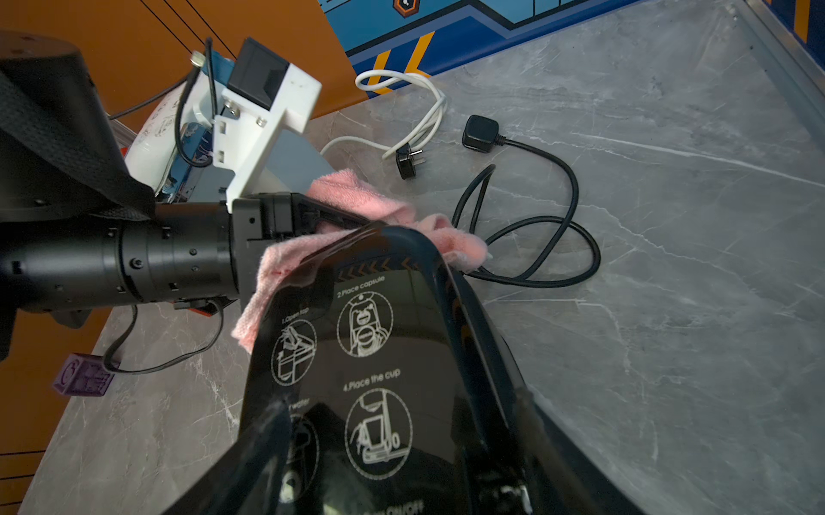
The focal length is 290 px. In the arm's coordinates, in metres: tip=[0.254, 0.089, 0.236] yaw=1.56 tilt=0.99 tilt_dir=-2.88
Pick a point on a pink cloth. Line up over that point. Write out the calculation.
Pink cloth: pixel (339, 188)
Where the gripper would land: (405, 416)
Offset right in the image ≈ -0.063 m
Offset up in the image ≈ 0.130 m
Image right, in the arm's axes = (cos(yaw), sin(yaw)) = (cos(1.56), sin(1.56)) = (0.011, 1.000)
Image up, in the arm's axes = (-sin(yaw), cos(yaw)) = (-1.000, 0.011)
Move = offset right × image right + offset up × image up = -0.063 × (0.011, 1.000) + 0.130 × (-1.000, 0.011) = (-0.131, -0.062) m
Target = tip + move = (0.254, 0.089) + (-0.131, -0.062) = (0.123, 0.027) m
Distance to move = √((-0.131)² + (-0.062)²) = 0.145 m
Lined up before the move (within 0.02 m)? 0.145 ≥ 0.02, so no
